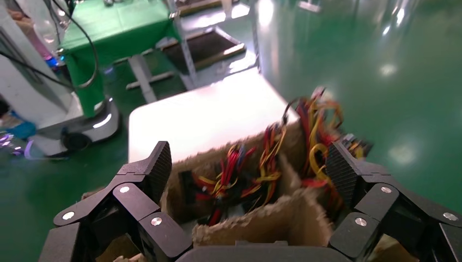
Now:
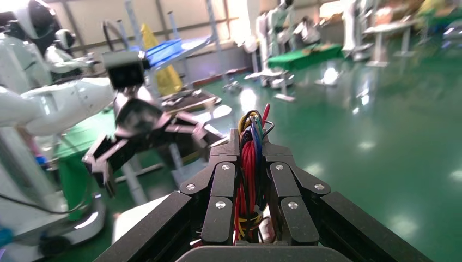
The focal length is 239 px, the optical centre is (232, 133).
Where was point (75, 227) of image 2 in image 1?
[92, 126]
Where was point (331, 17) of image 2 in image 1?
out of view
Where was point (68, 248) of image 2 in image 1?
[90, 144]
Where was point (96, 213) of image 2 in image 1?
[110, 115]
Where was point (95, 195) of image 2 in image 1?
[108, 98]
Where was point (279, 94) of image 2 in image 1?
[303, 2]
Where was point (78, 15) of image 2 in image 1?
out of view
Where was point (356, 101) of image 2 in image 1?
[389, 17]
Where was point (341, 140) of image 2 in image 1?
[366, 58]
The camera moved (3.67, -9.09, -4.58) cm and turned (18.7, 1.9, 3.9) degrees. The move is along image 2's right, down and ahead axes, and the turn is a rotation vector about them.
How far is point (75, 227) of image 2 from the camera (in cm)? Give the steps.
In image 1: (92, 126)
Lens distortion: small
With the camera's turn undone = (92, 126) rotated by (-18.7, -1.9, -3.9) degrees = (76, 218)
Shift in y = 218 − 227 = -9 px, too small to triangulate
Estimated depth ≈ 173.1 cm
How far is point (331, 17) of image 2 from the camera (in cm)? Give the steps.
In image 1: out of view, so can't triangulate
Estimated depth ≈ 460.1 cm
